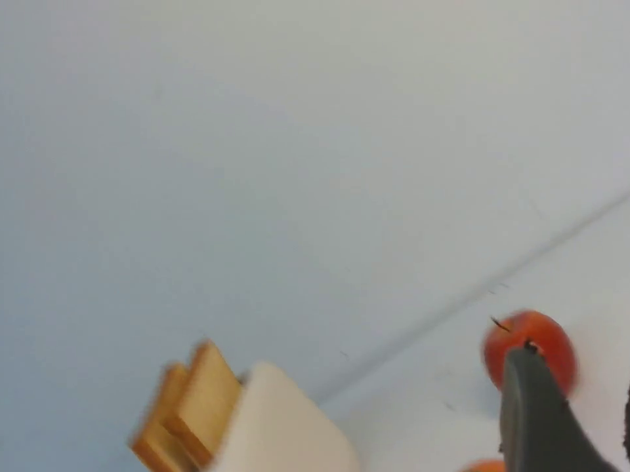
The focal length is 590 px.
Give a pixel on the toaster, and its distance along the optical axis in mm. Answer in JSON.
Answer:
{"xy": [288, 426], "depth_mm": 541}

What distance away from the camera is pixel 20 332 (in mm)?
852

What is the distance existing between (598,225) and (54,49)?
686mm

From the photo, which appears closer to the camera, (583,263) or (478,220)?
(583,263)

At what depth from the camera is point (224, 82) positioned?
72.2cm

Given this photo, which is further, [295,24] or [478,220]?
[478,220]

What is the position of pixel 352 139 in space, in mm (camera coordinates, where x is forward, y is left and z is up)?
(737, -47, 120)

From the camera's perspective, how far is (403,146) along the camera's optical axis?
73.5 cm

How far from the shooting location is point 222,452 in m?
0.463

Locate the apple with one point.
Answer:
(537, 341)

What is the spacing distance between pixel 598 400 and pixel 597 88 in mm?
396

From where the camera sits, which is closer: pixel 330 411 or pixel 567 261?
pixel 567 261

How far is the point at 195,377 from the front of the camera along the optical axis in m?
0.523

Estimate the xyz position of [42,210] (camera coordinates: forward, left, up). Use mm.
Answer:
(789, 346, 32)

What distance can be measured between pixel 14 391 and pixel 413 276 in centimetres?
59.5

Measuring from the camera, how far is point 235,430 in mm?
486

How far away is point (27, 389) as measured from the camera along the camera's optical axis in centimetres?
88.3

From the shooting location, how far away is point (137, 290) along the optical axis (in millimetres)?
823

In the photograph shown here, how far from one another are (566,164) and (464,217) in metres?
0.140
